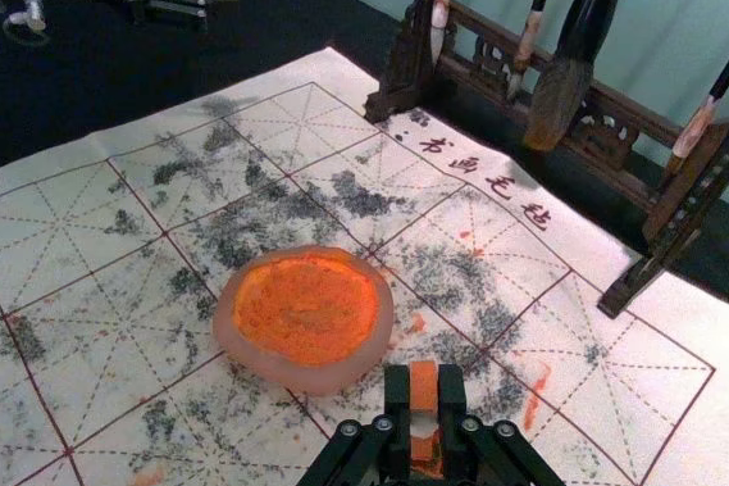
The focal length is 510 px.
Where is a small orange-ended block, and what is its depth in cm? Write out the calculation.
Pixel: (423, 371)
Opposite edges: (424, 362), (424, 410)
Apparent size = 410 - 362 = 48 px
True size ~ 1.5 cm
Distance from the camera = focal length * true size / apparent size = 510 * 1.5 / 48 = 15.9 cm
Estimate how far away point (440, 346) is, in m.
0.300
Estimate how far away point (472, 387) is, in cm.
28.1
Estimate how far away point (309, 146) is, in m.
0.417
